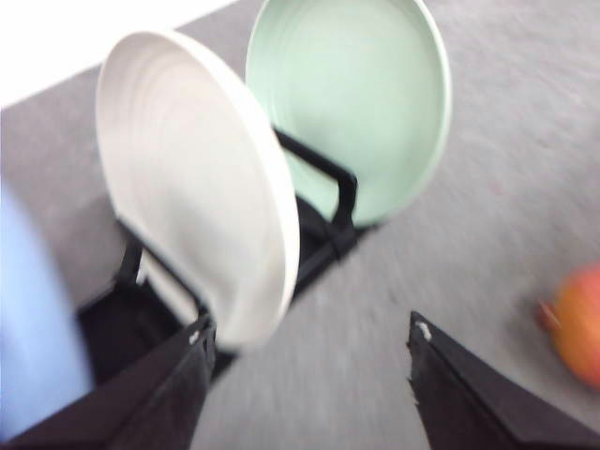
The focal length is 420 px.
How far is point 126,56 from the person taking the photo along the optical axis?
27.5 centimetres

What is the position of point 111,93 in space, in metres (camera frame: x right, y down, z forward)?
(-0.142, -0.093, 0.303)

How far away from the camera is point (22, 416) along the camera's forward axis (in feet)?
0.55

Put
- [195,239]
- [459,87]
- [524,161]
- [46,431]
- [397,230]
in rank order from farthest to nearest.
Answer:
[459,87] → [524,161] → [397,230] → [195,239] → [46,431]

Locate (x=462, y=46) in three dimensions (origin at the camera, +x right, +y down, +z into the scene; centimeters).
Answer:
(20.9, -24.7, 59.4)

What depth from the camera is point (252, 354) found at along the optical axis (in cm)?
31.8

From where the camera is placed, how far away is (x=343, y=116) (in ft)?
1.23

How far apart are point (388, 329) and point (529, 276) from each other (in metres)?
0.13

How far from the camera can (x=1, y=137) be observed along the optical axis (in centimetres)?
50.9

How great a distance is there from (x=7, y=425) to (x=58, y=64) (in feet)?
1.76

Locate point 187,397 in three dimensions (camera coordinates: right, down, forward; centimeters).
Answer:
(-3.0, 4.1, 10.2)

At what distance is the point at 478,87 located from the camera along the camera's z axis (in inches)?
20.76

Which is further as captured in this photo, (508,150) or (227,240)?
(508,150)

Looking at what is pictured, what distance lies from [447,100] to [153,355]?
0.25 metres

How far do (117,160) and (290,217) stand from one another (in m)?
0.19

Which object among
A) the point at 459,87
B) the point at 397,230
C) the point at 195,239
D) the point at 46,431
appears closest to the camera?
the point at 46,431

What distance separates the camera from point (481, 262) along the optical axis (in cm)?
36.3

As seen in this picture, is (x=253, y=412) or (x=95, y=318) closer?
(x=253, y=412)

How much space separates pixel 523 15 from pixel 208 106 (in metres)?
0.59

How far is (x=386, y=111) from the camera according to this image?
34.1 cm

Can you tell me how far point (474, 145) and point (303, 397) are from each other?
31.8 cm

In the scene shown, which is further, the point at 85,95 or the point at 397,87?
the point at 85,95

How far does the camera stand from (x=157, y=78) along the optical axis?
0.918ft
